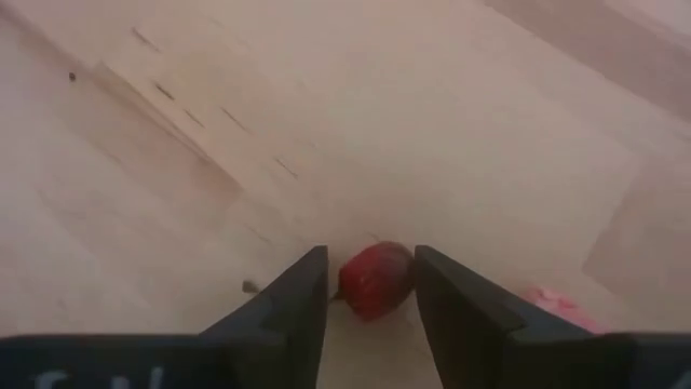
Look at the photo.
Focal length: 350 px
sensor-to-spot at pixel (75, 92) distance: 13 centimetres
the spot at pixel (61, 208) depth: 12 centimetres
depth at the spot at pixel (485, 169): 12 centimetres
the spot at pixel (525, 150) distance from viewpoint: 12 centimetres
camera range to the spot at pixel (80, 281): 11 centimetres
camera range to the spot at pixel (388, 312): 11 centimetres
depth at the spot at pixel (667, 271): 11 centimetres
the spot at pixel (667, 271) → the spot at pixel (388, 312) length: 10 centimetres
